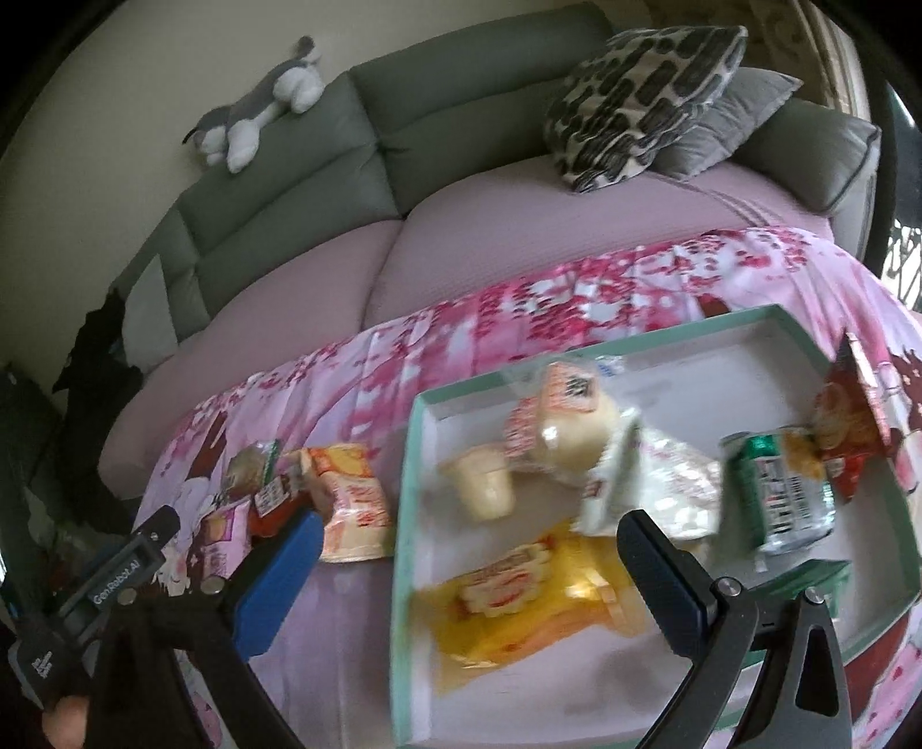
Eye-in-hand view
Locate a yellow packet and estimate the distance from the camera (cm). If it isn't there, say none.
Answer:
<518, 600>, 12.3 cm
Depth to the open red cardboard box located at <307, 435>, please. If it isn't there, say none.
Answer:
none
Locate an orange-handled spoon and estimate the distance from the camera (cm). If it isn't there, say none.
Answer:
none
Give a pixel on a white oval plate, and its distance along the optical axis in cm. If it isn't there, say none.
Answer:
none
